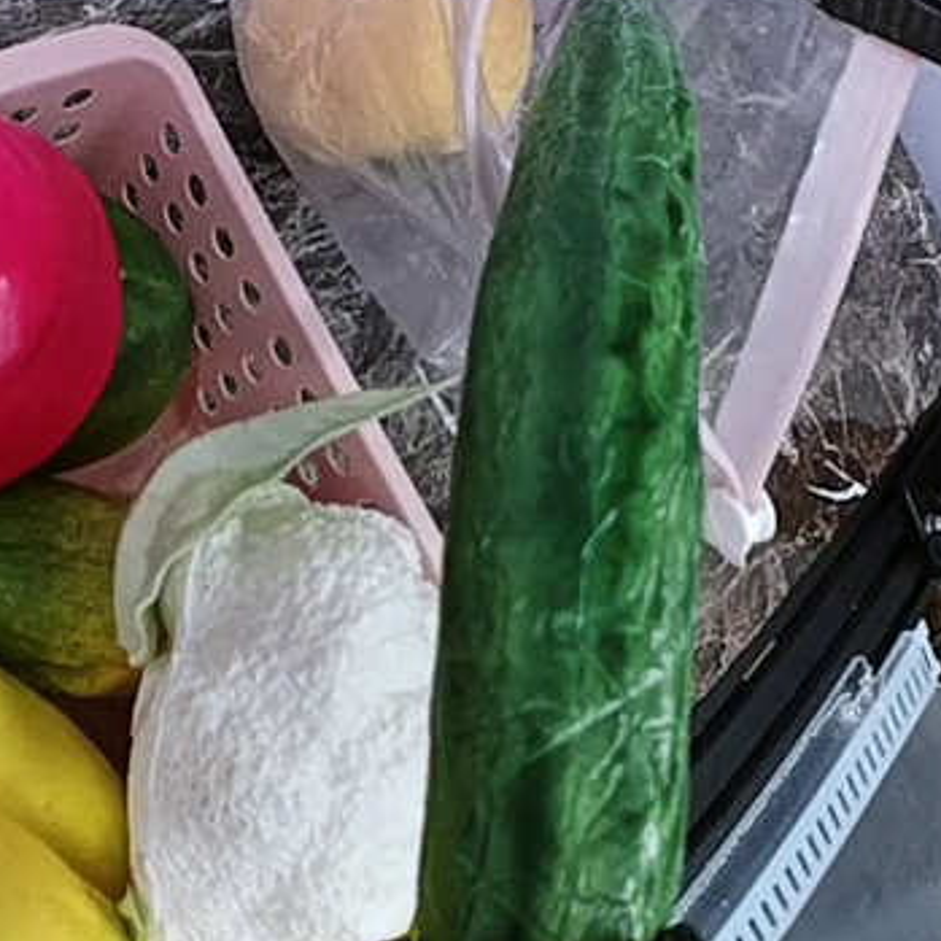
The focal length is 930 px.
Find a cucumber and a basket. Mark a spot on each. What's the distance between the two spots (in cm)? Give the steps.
Cucumber: pixel (564, 562), depth: about 9.0 cm
Basket: pixel (217, 184), depth: about 20.0 cm
Difference in the image plane: about 10.6 cm
Depth difference = 20.0 - 9.0 = 11.0 cm
Straight-line distance = sqrt(difference in the image plane^2 + depth difference^2) = sqrt(10.6^2 + 11.0^2) = 15.3 cm
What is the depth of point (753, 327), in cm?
16.5
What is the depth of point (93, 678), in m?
0.188
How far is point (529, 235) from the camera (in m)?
0.105
